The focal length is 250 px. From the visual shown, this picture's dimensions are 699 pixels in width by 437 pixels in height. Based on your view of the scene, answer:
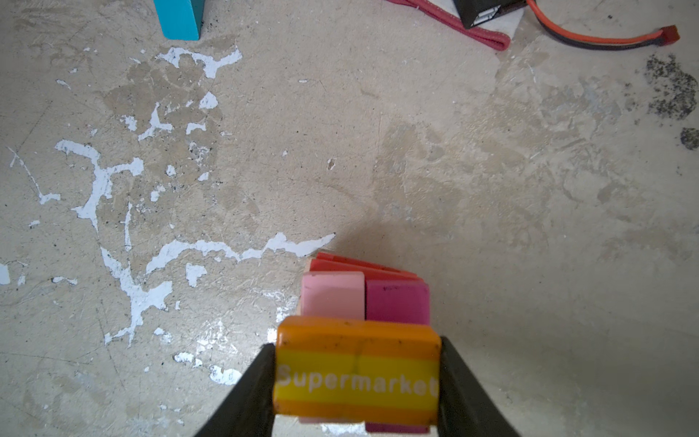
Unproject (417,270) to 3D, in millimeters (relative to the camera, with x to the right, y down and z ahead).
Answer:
(52, 38, 187)

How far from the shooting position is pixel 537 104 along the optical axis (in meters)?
0.21

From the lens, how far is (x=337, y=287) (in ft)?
0.37

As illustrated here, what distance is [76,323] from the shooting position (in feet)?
0.58

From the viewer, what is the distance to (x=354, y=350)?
0.277ft

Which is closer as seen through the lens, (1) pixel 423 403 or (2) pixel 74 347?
(1) pixel 423 403

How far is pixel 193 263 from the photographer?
0.18 meters

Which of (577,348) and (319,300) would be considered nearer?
(319,300)

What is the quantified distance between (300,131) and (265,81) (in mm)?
50

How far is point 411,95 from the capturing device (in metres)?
0.20

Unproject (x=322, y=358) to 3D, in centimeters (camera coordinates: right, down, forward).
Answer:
(-0.9, 4.5, 8.4)

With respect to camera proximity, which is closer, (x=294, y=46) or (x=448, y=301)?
(x=448, y=301)

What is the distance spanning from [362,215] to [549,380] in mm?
177

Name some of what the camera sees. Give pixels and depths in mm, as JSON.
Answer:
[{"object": "pink block", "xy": [332, 295], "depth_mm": 112}]

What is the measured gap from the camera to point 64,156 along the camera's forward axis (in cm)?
19.2

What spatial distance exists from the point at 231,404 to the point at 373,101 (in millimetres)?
201

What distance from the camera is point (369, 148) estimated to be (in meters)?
0.20

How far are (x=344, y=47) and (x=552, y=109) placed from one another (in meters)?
0.18
